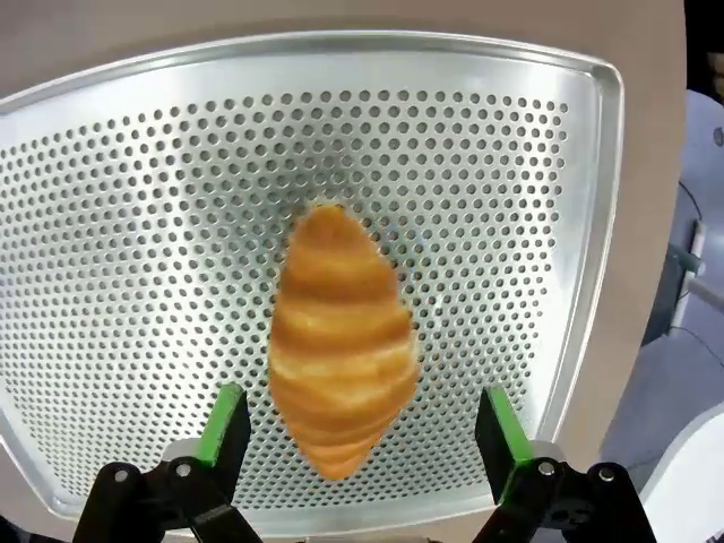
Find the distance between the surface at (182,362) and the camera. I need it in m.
That's 0.199 metres.

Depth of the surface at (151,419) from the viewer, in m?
0.212 metres.

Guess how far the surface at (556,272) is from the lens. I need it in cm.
The surface at (556,272) sits about 20.5 centimetres away.

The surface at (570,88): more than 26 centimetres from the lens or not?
No

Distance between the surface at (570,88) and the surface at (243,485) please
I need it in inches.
Looks like 11.8 inches.

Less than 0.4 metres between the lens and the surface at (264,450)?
Yes

